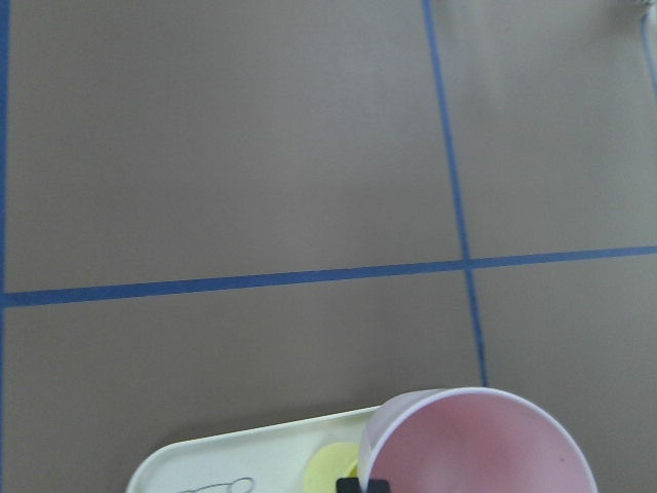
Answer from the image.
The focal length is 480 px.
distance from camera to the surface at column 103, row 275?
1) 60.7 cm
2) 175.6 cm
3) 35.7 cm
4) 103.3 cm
3
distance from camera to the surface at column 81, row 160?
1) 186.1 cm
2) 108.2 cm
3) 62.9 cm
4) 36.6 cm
4
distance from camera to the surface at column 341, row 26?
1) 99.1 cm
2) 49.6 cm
2
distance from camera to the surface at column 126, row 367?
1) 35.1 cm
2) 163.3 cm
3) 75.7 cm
1
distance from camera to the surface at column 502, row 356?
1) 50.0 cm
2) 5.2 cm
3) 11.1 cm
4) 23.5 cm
1
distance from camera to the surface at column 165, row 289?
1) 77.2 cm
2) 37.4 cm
2
